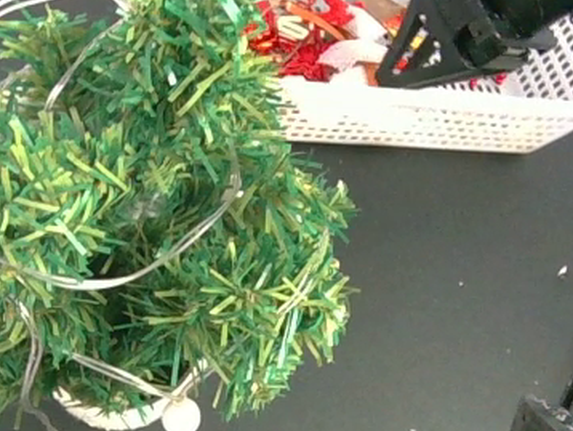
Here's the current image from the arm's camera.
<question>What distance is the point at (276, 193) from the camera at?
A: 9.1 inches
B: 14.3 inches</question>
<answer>A: 9.1 inches</answer>
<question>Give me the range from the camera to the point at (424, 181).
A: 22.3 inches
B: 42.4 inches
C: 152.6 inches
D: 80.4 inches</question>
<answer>A: 22.3 inches</answer>
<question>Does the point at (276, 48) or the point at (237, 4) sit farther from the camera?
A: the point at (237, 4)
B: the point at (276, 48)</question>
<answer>B: the point at (276, 48)</answer>
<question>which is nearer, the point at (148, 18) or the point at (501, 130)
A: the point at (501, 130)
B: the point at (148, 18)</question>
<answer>B: the point at (148, 18)</answer>
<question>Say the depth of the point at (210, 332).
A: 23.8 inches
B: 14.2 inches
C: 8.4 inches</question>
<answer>C: 8.4 inches</answer>
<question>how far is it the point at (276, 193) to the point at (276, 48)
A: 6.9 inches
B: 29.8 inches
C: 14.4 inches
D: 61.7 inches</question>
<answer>C: 14.4 inches</answer>
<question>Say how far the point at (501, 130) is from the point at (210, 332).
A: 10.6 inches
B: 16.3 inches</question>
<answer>B: 16.3 inches</answer>
